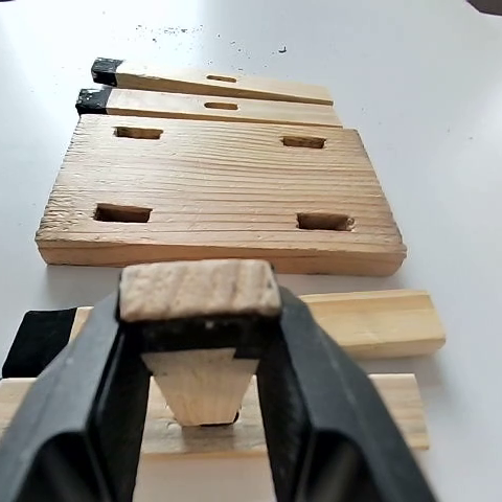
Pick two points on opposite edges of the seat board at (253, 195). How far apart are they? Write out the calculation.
True size ≈ 21.3 cm
Edges: (53, 188), (386, 201)
Apparent size = √((386 − 53)² + (201 − 188)²) = 333 px
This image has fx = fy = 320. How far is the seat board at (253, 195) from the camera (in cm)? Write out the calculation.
Depth = focal length × true size ÷ apparent size = 320 × 21.3 ÷ 333 = 20.5 cm
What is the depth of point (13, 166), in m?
0.237
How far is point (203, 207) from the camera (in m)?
0.198
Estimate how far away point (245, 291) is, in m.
0.069
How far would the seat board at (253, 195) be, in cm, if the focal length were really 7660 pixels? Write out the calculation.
Depth = focal length × true size ÷ apparent size = 7660 × 21.3 ÷ 333 = 490.0 cm
